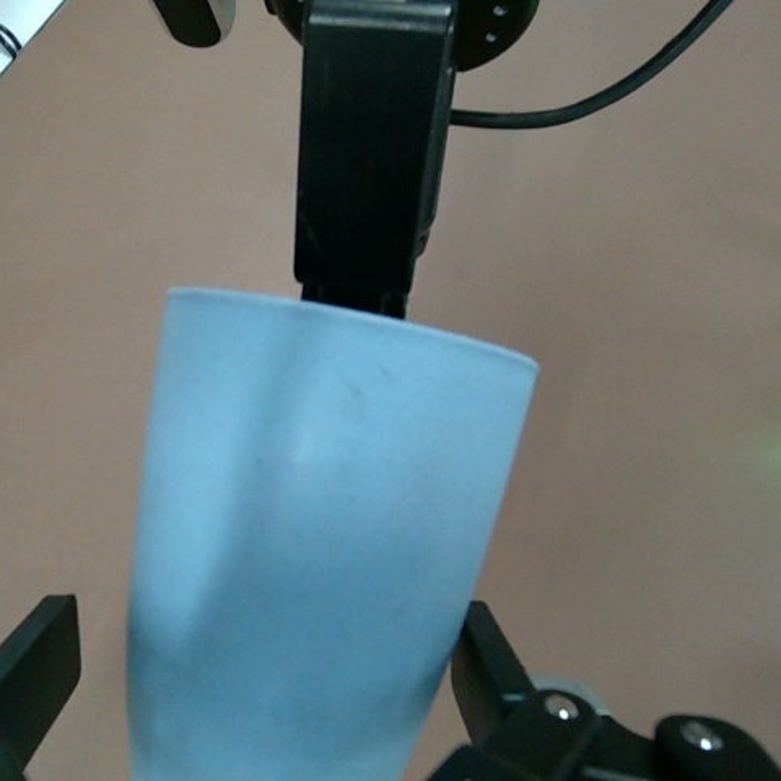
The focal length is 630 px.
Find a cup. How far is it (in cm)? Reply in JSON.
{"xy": [332, 446], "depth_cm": 11.0}
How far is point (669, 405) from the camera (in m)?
0.64
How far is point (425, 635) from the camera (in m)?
0.12
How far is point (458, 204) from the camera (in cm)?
68.2
